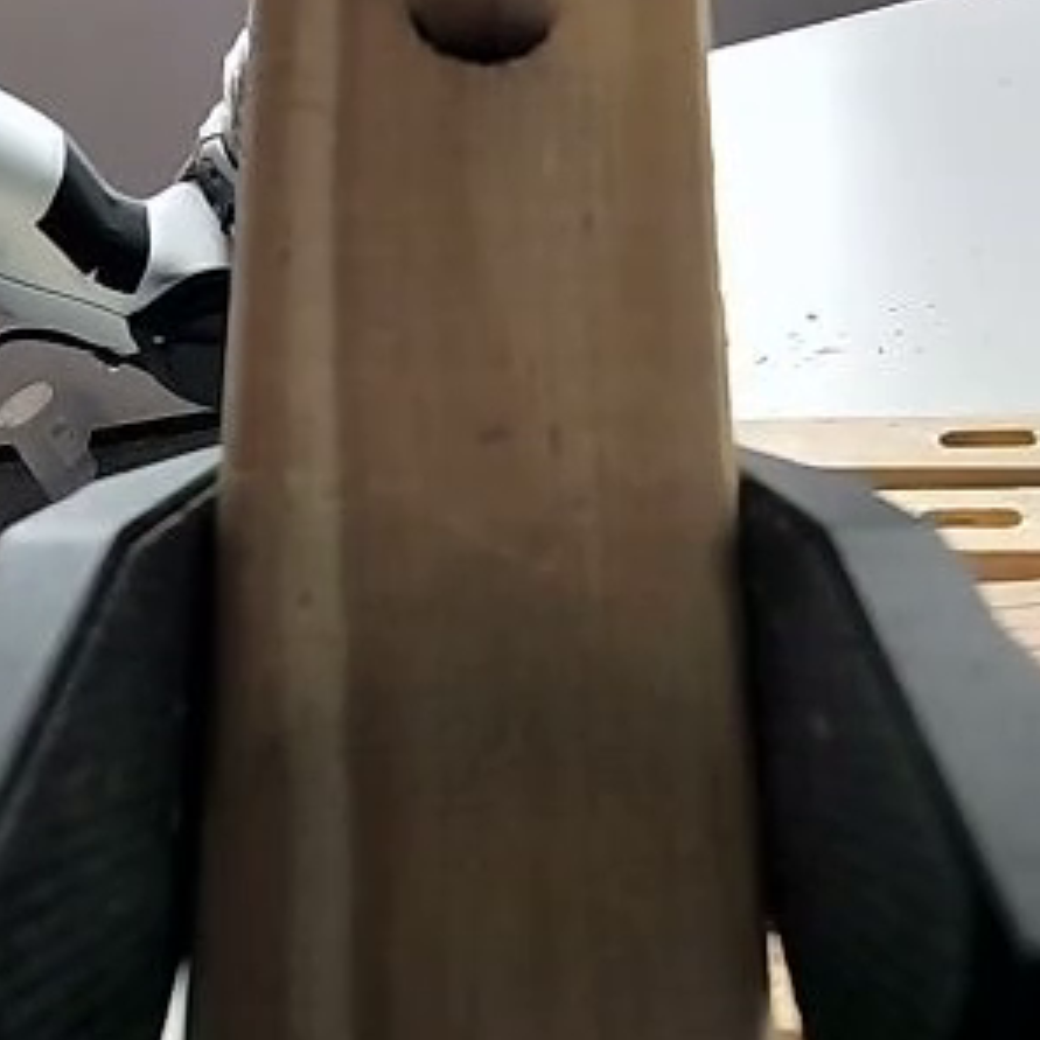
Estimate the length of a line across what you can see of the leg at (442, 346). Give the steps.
Real span ~ 4.1 cm
Endpoints: (234, 345), (728, 348)
Span in pixels = sqrt((728 - 234)**2 + (348 - 345)**2) = 494 px
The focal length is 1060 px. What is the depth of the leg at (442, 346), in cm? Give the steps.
Distance from the camera = focal length * real span / span in pixels = 1060 * 4.1 / 494 = 8.8 cm
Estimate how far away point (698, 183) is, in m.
0.093
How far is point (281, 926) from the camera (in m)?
0.075
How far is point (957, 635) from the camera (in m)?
0.067
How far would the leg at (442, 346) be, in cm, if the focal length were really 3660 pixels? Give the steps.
Distance from the camera = focal length * real span / span in pixels = 3660 * 4.1 / 494 = 30.4 cm
